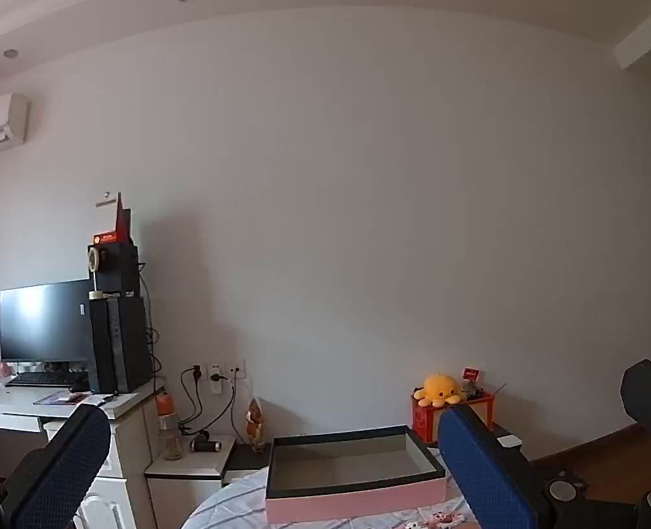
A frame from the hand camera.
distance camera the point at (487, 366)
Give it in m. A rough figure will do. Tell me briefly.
1.7 meters, roughly.
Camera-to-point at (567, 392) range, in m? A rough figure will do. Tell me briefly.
Around 1.8 meters.
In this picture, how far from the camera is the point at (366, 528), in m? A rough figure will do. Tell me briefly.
Depth: 0.5 meters.
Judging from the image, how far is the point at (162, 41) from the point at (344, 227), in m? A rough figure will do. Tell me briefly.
Straight line: 1.4 meters.
